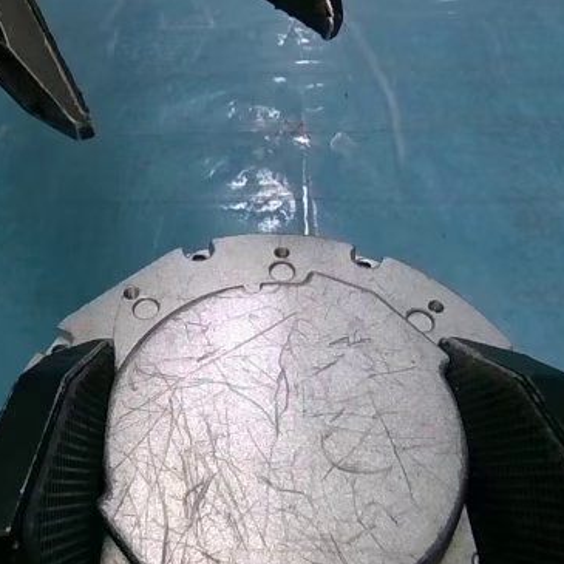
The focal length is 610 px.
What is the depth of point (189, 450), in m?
0.085
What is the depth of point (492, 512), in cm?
8.1
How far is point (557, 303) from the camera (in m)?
0.162
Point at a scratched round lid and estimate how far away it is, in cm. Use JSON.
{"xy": [283, 501], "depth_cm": 8.0}
